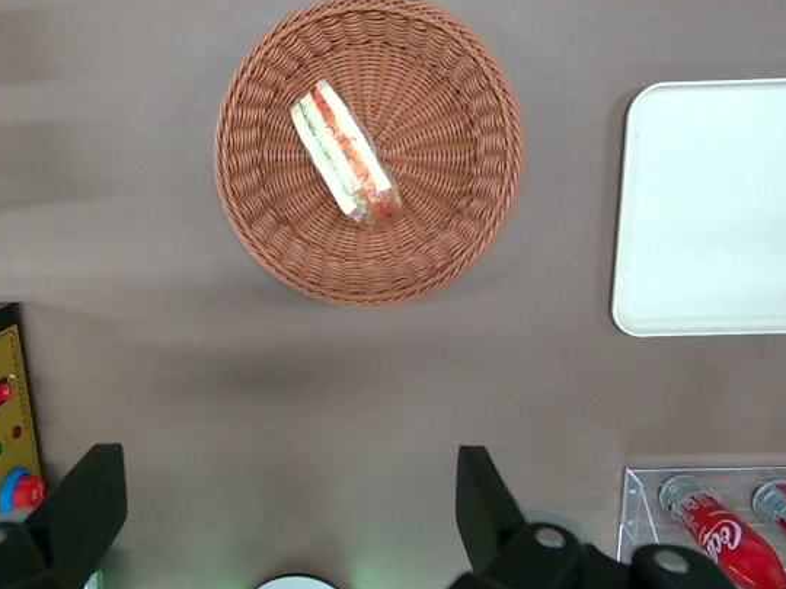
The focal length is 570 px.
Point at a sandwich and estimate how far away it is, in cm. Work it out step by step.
Position in the image: (345, 154)
Endpoints: (319, 171), (371, 141)
Span in the image = sqrt((371 - 319)^2 + (171 - 141)^2) = 60 px
True span: about 5.2 cm
Depth = focal length * true span / span in the image = 570 * 5.2 / 60 = 49.4 cm
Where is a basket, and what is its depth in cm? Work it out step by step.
Position in the image: (450, 137)
Endpoints: (214, 149), (521, 149)
Span in the image = 521 - 214 = 307 px
True span: about 28.9 cm
Depth = focal length * true span / span in the image = 570 * 28.9 / 307 = 53.7 cm
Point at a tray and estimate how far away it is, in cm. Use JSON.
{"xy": [713, 208], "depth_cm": 58.7}
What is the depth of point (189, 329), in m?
0.64
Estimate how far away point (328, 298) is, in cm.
57.0
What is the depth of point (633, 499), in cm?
66.6
